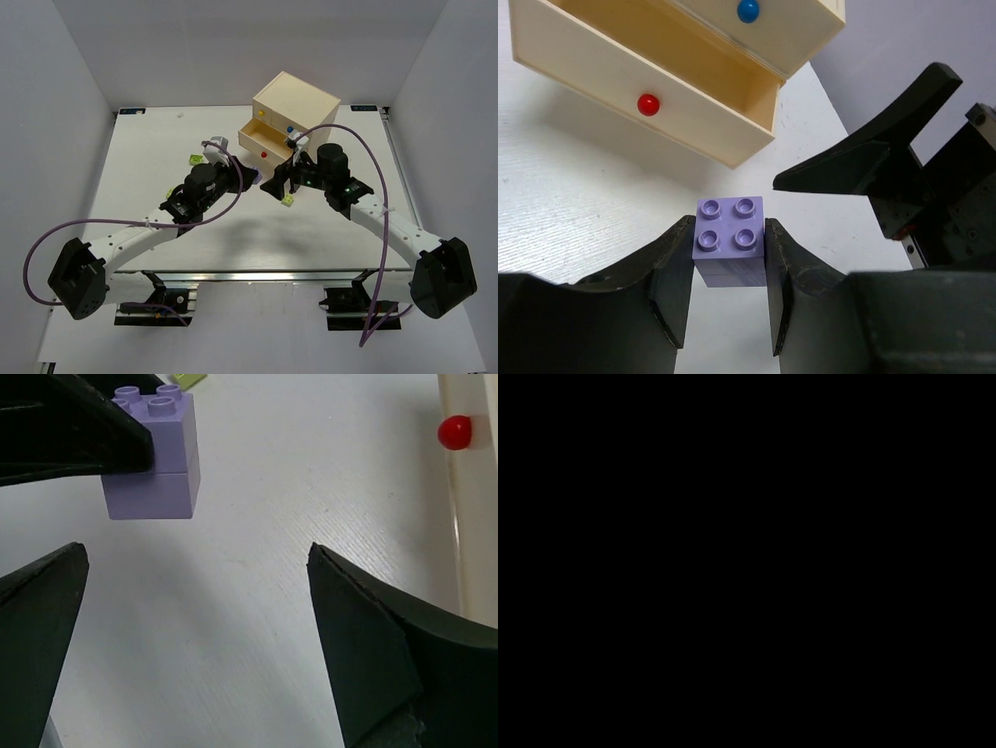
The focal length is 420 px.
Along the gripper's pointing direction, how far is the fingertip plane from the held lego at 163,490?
0.7 inches.
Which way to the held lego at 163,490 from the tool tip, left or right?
Left.
